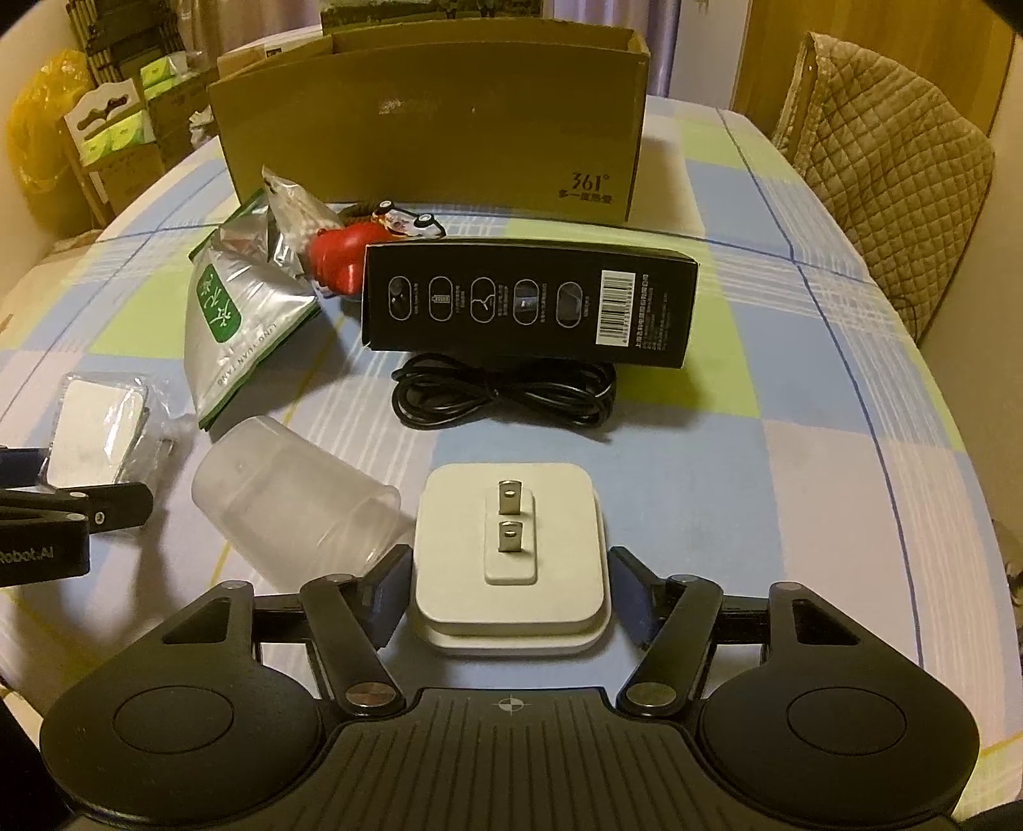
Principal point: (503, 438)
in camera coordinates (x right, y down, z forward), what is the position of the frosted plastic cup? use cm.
(-7.5, 2.2, 15.4)

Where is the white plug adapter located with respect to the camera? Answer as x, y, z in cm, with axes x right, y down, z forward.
(0.0, 3.1, 12.0)

